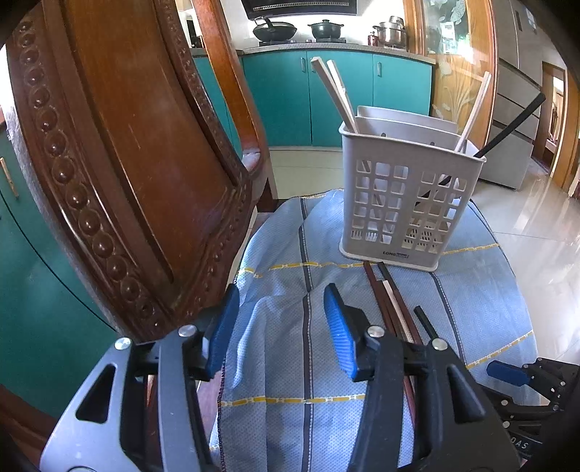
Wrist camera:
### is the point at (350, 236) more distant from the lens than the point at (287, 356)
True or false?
true

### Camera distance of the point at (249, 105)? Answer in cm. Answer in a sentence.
That's 26.2 cm.

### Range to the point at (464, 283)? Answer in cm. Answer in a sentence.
The camera is 20.5 cm from the point at (464, 283).

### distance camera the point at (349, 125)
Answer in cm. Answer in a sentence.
It's about 16.6 cm away.

